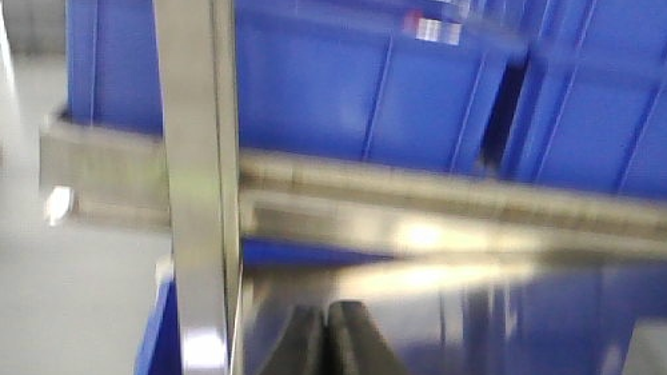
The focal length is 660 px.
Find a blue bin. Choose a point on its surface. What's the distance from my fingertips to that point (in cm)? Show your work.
Where the fingertips would meet: at (329, 347), depth: about 12.0 cm
Blue bin: at (611, 124), depth: about 72.5 cm
Forward = object depth - fingertip depth = 72.5 - 12.0 = 60.5 cm
Right of the fingertips: about 30.9 cm
Down from the fingertips: about -9.3 cm
Straight-line distance = sqrt(forward^2 + right^2 + down^2) = sqrt(60.5^2 + 30.9^2 + (-9.3)^2) = 68.6 cm
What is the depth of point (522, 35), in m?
0.793
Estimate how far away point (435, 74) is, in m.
0.692
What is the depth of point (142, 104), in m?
0.688
